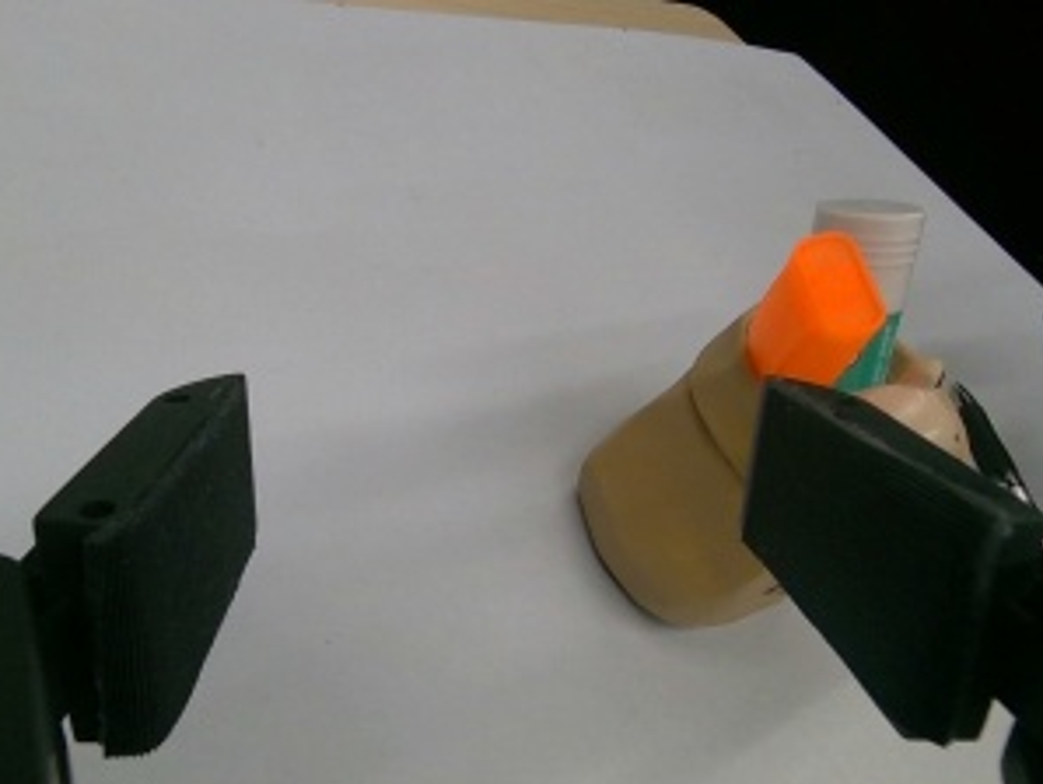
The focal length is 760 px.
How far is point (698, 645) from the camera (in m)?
0.233
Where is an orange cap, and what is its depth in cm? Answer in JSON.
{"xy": [820, 313], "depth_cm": 15.6}
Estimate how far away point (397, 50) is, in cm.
37.7
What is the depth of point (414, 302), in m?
0.277
